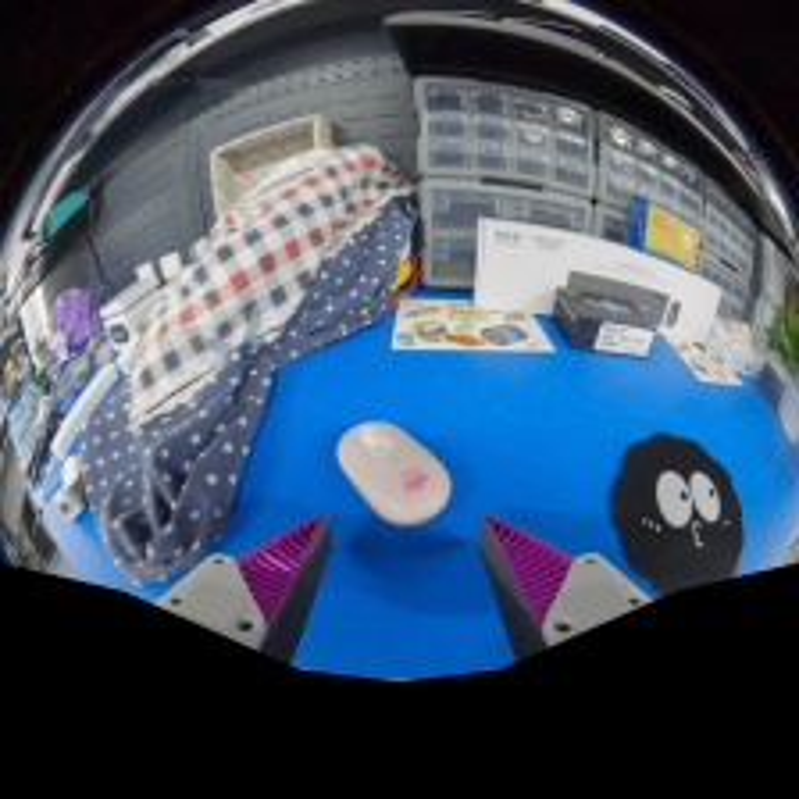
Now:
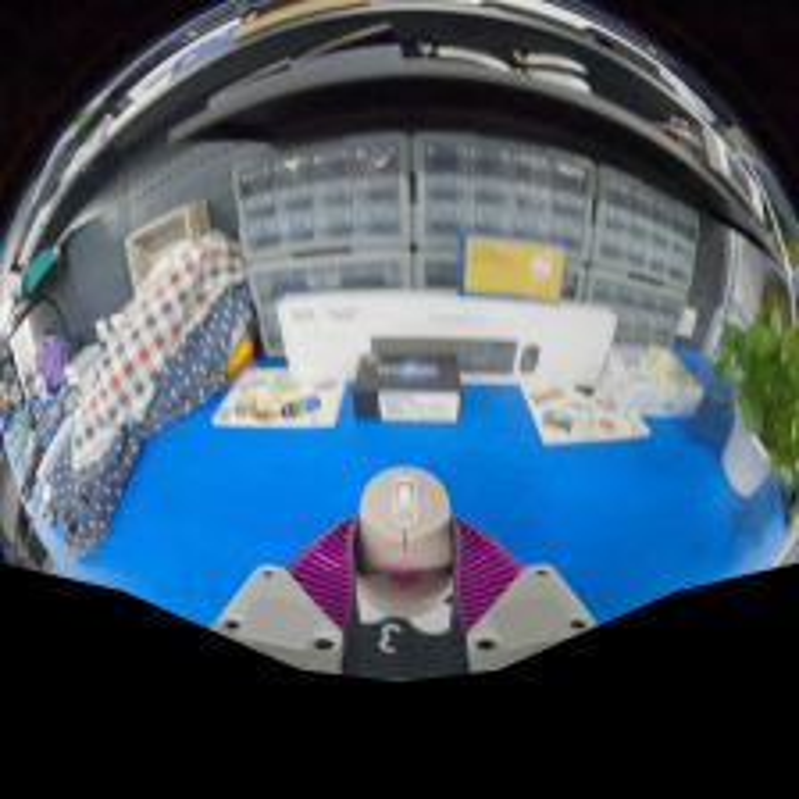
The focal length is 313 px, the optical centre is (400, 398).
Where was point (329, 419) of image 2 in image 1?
[547, 345]
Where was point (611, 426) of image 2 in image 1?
[724, 375]
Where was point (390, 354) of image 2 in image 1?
[586, 292]
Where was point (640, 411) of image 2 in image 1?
[734, 368]
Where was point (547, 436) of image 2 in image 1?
[699, 376]
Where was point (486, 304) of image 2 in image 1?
[656, 261]
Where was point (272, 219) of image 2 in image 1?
[460, 139]
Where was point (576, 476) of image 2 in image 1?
[723, 406]
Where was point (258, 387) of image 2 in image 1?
[432, 314]
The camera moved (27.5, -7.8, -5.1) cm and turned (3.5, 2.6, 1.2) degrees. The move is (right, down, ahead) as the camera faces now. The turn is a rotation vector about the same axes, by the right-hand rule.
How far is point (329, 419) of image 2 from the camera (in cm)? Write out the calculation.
Same point in image 1: (547, 345)
Lens distortion: too large to triangulate
Estimated depth ~ 44.3 cm
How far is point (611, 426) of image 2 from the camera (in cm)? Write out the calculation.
Same point in image 1: (724, 375)
Lens distortion: too large to triangulate
Estimated depth ~ 40.3 cm
